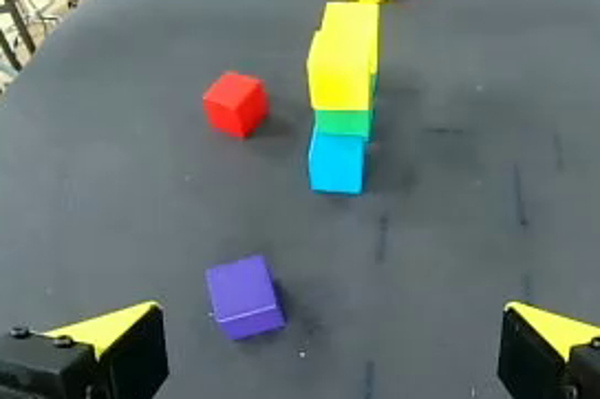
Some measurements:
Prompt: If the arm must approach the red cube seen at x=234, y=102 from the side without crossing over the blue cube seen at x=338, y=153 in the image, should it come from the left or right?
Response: left

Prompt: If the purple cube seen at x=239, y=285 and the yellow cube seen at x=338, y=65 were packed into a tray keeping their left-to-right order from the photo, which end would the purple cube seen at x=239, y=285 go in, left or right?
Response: left

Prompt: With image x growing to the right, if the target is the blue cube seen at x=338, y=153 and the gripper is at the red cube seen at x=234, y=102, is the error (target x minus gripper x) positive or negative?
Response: positive

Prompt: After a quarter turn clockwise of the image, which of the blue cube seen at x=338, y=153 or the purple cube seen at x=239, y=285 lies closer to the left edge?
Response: the purple cube

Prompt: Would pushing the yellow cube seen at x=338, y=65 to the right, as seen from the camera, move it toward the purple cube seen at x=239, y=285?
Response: no

